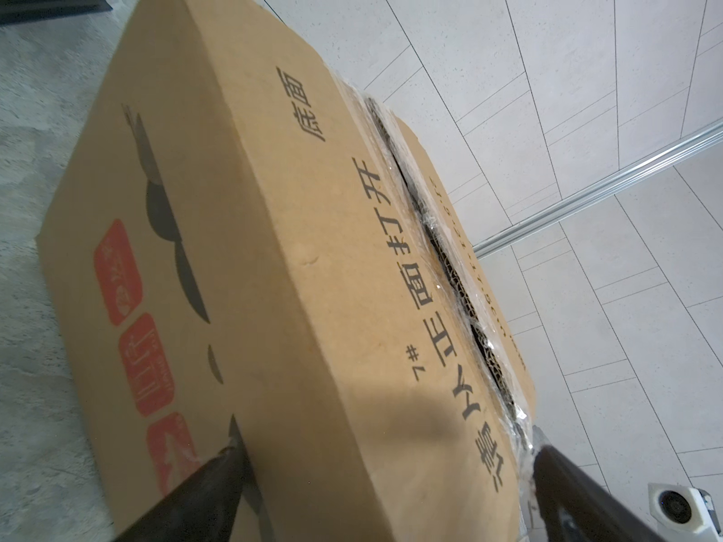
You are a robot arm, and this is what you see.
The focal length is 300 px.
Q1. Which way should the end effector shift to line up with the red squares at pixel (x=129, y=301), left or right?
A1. Left.

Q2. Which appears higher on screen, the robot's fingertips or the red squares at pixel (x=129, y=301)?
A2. The red squares at pixel (x=129, y=301).

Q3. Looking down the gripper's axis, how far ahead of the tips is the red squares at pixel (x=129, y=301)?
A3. 5 centimetres.

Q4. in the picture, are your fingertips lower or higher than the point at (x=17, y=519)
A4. Higher.

